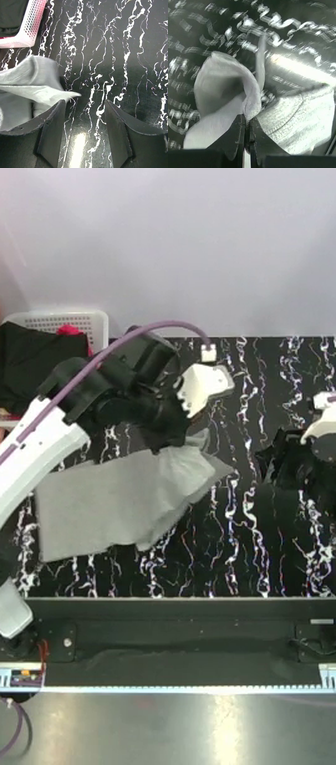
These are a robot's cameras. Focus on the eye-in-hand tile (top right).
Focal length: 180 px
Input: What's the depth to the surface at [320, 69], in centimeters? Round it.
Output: 41
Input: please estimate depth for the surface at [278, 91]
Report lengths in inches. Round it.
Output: 17
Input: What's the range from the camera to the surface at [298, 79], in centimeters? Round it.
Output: 42
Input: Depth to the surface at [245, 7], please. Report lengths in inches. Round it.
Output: 16
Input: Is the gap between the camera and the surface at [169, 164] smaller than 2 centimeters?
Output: No
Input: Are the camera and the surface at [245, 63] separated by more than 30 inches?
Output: No
